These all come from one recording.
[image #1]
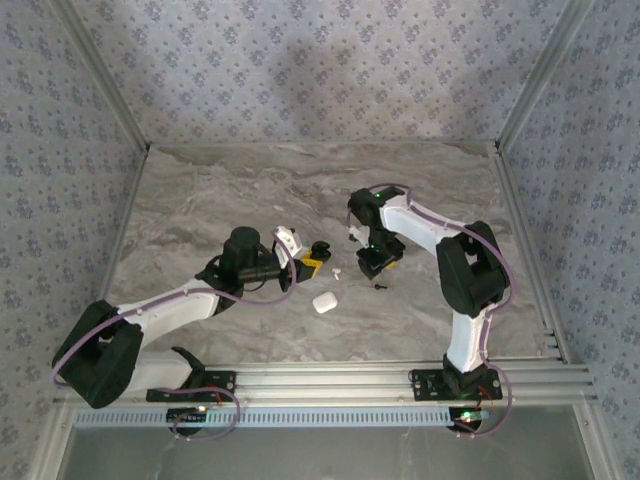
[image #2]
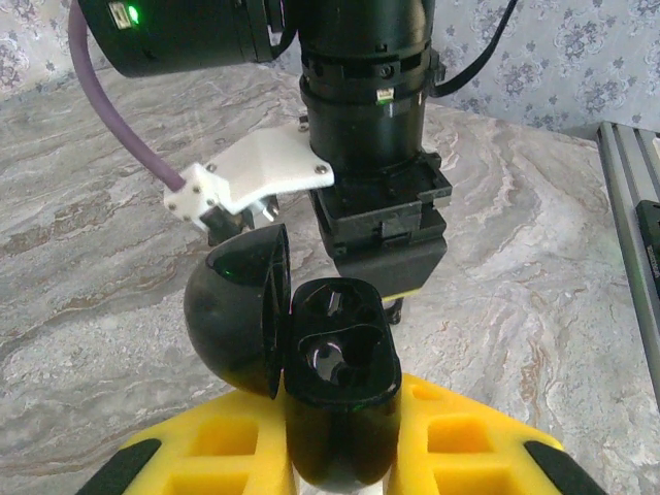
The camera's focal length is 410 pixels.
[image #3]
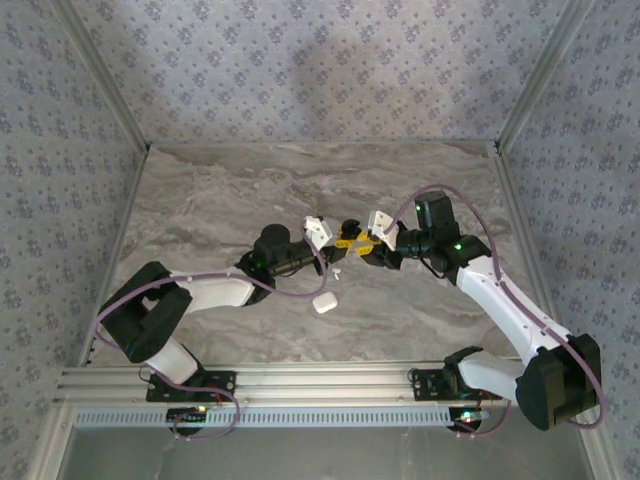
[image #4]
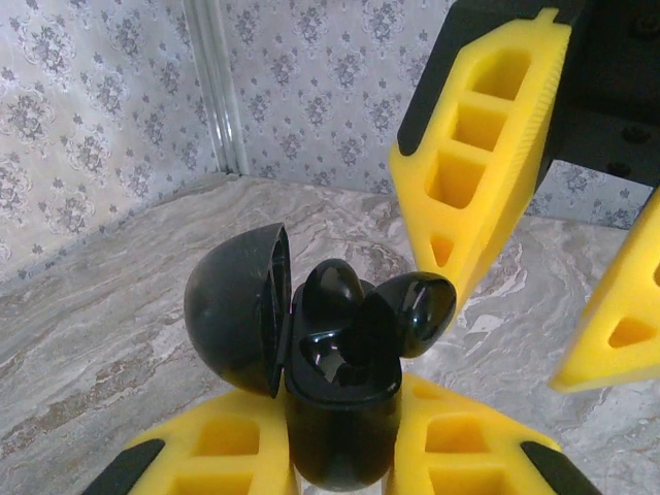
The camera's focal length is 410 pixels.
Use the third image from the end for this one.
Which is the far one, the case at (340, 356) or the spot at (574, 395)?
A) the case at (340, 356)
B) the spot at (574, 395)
B)
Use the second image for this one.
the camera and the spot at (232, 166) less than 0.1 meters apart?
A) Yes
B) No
B)
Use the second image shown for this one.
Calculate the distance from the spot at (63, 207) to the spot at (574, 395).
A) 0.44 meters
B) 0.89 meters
A)
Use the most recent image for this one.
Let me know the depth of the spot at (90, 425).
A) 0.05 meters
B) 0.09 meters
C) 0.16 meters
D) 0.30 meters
D)
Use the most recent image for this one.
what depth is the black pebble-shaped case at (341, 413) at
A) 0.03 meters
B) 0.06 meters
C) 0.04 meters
B)
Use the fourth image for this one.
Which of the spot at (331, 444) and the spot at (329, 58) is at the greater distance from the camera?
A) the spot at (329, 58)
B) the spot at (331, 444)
A)
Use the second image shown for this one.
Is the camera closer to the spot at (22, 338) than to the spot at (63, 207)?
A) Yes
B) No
A)
